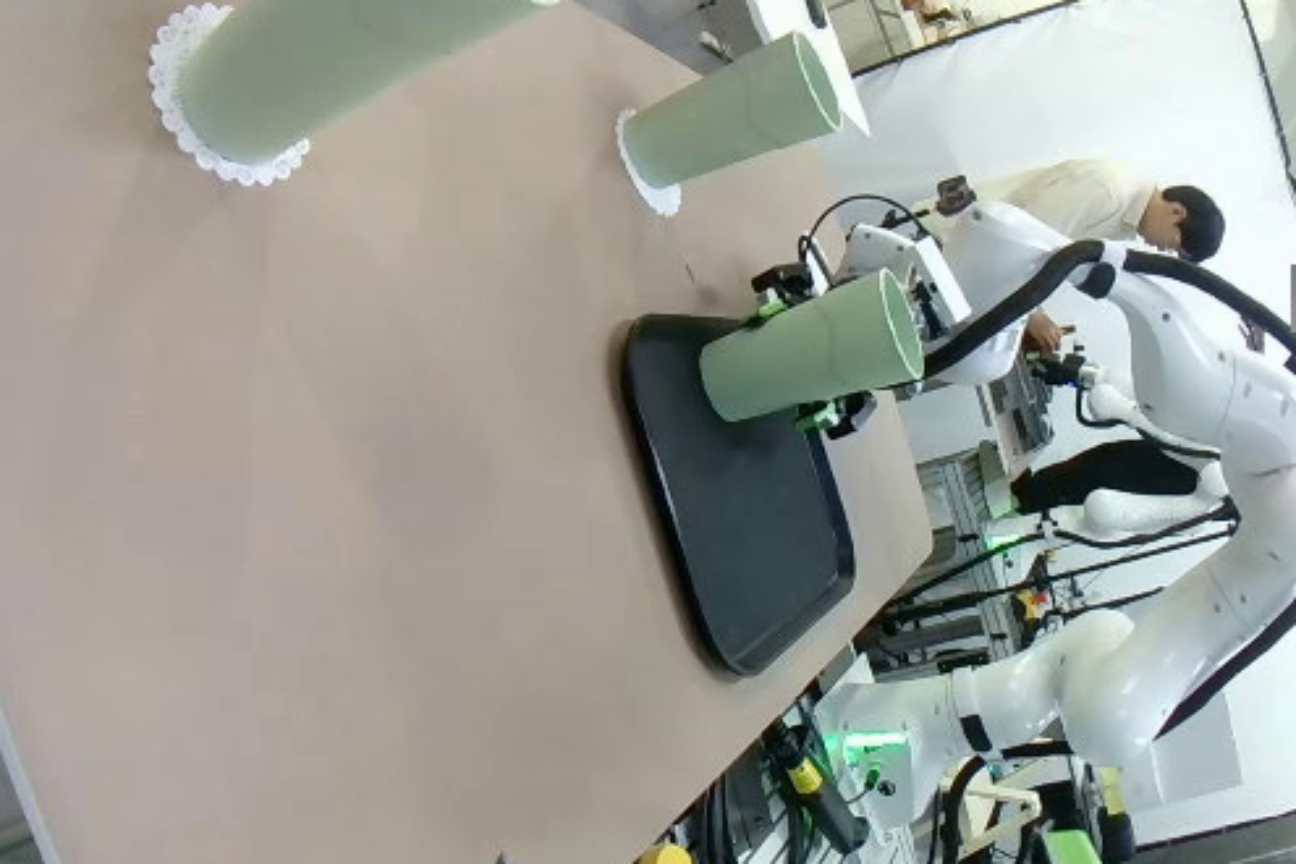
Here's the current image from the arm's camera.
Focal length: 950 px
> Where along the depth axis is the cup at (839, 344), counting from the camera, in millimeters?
About 660 mm.
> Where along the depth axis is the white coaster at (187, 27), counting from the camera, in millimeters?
About 303 mm.
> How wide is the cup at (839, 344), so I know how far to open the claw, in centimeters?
Looks like 7.1 cm.
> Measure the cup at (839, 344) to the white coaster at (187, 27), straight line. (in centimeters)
46.7 cm
